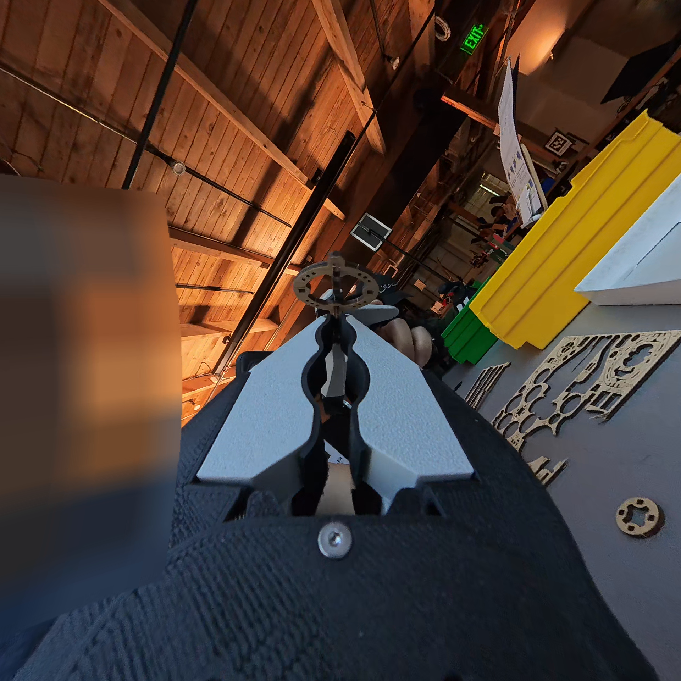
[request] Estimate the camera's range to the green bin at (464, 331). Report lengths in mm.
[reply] 718 mm or so.
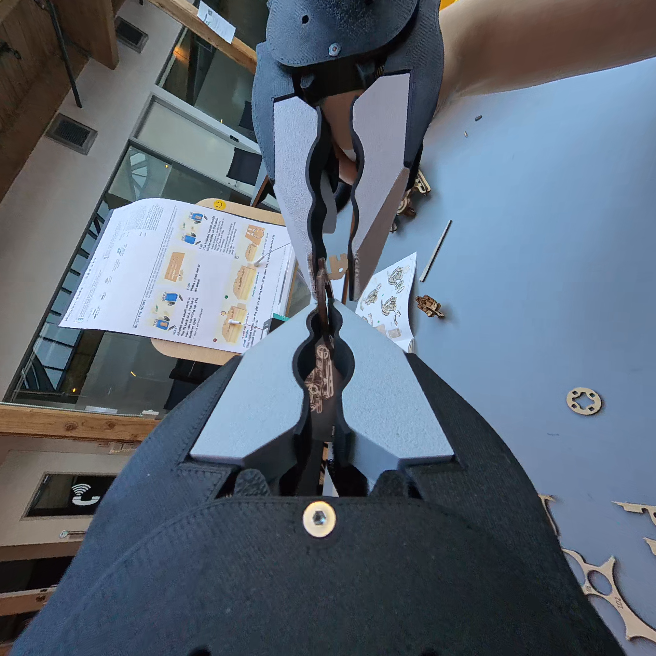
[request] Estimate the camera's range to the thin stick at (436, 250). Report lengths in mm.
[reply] 410 mm or so.
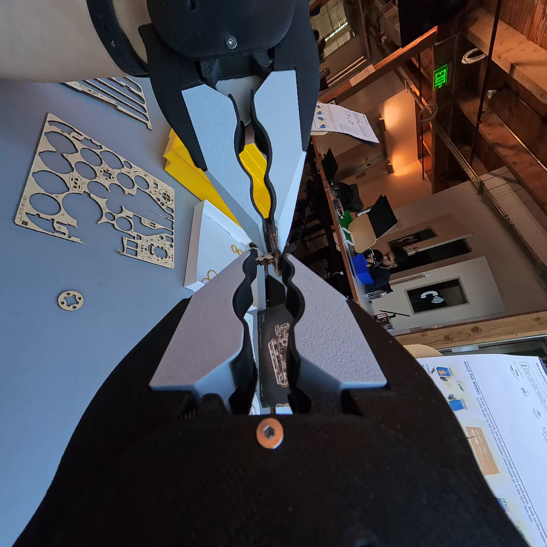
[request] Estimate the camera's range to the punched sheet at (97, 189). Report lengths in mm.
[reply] 312 mm or so.
